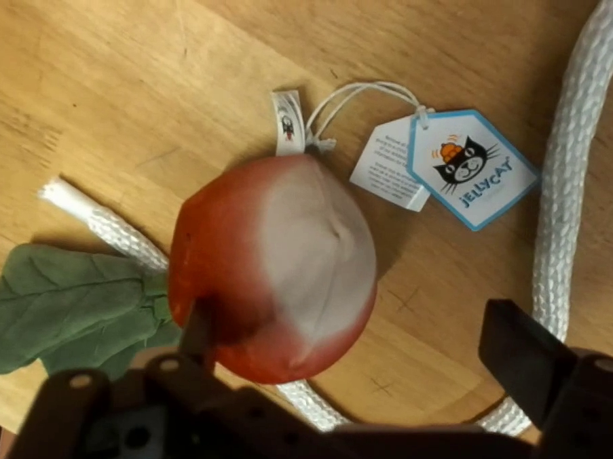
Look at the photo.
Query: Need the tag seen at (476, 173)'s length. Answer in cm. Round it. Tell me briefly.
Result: 4 centimeters.
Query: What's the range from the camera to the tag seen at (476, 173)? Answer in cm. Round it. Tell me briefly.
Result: 19 centimeters, roughly.
